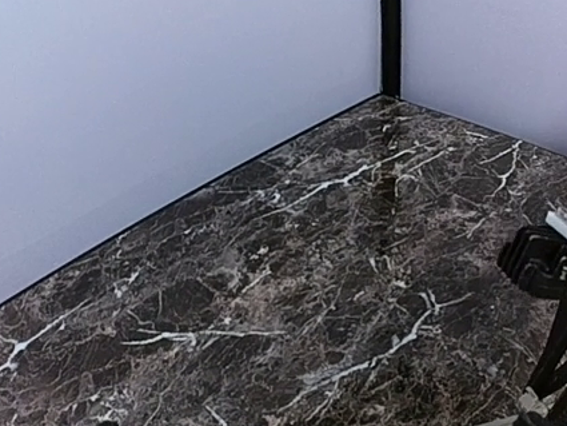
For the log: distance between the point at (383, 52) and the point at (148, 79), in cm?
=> 51.5 cm
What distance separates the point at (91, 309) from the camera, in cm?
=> 48.7 cm
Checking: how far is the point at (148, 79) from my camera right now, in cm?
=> 57.2 cm
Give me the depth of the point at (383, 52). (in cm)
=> 88.2 cm
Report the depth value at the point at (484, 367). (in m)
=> 0.371 m
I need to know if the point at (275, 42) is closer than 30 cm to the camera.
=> no
